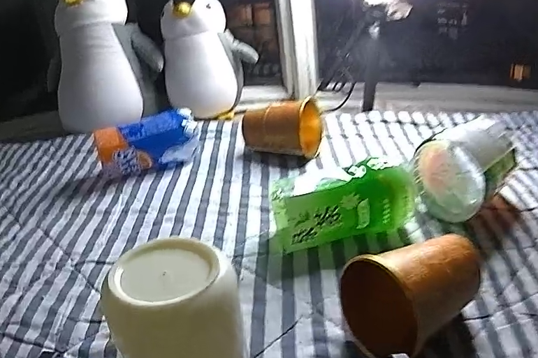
> How long does the blue-orange packet measure from end to end? Answer in a sentence.
The longest side of the blue-orange packet is approximately 0.125 metres.
> The blue-orange packet: how wide? Answer in a sentence.
To grasp the blue-orange packet, the gripper must open about 0.064 metres.
> In this picture, how far from the camera is the copper cup at (412, 292)? Answer in a sentence.
The scene depth at the copper cup at (412, 292) is 0.226 metres.
> How far off is the green bottle from whoever took this picture? Answer in a sentence.
Along the camera's viewing axis, the green bottle is 0.347 metres out.
> How far off is the blue-orange packet from whoever took this picture? Answer in a sentence.
As far as I can tell, the blue-orange packet is 0.517 metres from the camera.
